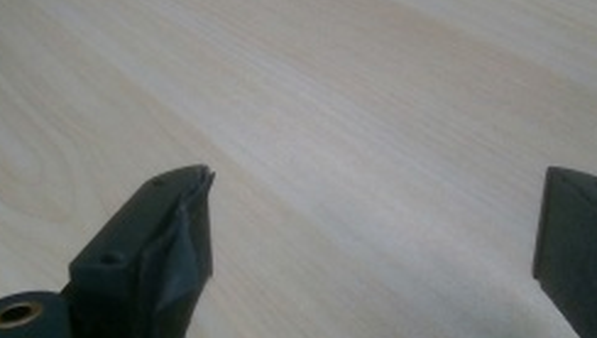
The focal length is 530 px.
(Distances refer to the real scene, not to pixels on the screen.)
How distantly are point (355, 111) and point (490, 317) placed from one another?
0.245 ft

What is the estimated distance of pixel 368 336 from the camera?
0.440 feet

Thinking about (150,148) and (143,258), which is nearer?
(143,258)

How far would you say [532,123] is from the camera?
0.500 feet

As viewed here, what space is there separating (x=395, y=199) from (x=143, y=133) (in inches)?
3.64

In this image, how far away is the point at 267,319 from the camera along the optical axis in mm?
143

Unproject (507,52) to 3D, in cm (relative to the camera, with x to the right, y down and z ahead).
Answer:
(6.7, -3.7, 16.7)

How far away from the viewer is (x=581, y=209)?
0.083 m

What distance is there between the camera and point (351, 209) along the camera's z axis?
6.04 inches

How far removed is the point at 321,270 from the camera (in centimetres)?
14.6

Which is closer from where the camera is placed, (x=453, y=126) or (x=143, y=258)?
(x=143, y=258)

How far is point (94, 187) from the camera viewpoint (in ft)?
0.596

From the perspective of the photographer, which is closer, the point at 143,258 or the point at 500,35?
the point at 143,258

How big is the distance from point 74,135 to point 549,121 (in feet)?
0.526

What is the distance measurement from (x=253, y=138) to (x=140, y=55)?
0.222 ft

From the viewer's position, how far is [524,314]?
127 millimetres

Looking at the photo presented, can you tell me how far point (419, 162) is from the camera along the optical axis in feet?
0.510

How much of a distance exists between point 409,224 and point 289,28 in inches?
3.58

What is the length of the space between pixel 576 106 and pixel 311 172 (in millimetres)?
80

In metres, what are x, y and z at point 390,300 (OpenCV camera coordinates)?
(0.024, 0.034, 0.137)

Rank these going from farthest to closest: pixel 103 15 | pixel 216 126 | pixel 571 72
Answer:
pixel 103 15 → pixel 216 126 → pixel 571 72

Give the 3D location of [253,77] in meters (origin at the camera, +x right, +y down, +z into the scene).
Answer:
(-0.016, -0.033, 0.189)

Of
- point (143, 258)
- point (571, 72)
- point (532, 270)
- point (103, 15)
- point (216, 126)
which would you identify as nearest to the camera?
point (143, 258)
